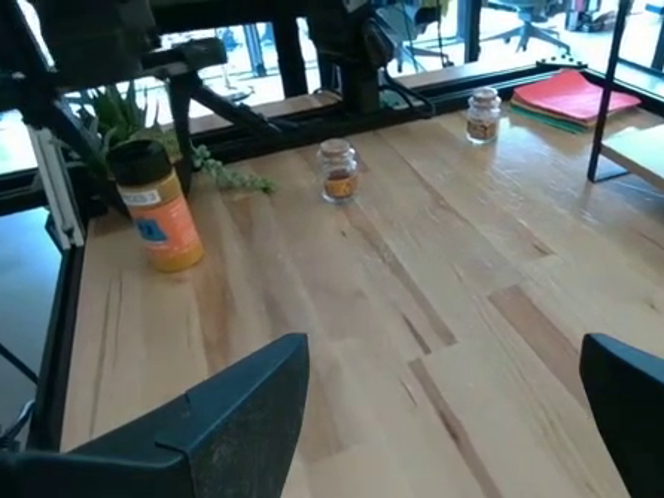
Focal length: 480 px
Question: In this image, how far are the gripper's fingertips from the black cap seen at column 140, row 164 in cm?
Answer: 36.8 centimeters

